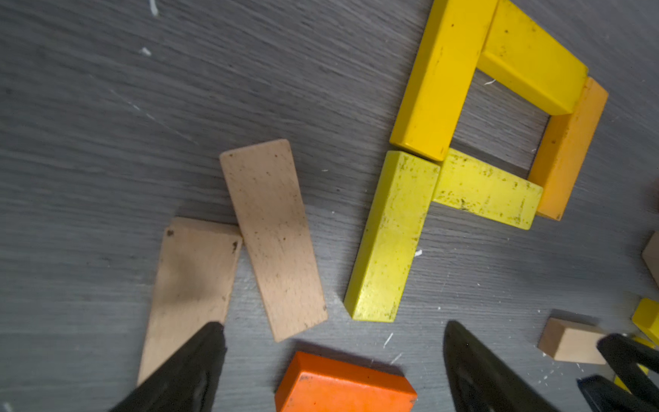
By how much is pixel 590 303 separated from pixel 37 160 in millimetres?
413

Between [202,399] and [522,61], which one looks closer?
[202,399]

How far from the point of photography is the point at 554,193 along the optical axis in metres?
0.178

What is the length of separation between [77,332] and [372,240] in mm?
137

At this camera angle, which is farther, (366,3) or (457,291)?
(457,291)

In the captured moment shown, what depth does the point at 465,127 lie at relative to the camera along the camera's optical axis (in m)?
0.158

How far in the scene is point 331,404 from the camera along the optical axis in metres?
0.145

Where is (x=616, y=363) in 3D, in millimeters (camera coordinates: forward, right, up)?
(151, 165, -84)

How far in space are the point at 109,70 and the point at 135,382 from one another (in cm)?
12.8

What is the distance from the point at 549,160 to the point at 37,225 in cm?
27.8

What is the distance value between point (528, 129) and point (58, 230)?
26.6cm

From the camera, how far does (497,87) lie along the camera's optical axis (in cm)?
16.0

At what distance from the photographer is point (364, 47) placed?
0.125 metres

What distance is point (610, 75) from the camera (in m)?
0.199

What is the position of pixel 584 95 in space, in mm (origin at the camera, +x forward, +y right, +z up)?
(169, 171, 70)

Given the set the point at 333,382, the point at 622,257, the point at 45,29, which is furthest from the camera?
the point at 622,257

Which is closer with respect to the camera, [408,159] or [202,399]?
[202,399]

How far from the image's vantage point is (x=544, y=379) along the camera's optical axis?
9.89 inches

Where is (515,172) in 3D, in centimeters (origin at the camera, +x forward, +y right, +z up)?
(18.1, 13.3, 2.3)

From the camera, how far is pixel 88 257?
0.103 metres

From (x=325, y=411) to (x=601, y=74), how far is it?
29.8 centimetres

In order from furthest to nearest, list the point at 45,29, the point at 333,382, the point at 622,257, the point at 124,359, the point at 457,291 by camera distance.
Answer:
the point at 622,257
the point at 457,291
the point at 333,382
the point at 124,359
the point at 45,29

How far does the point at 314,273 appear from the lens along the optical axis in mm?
125
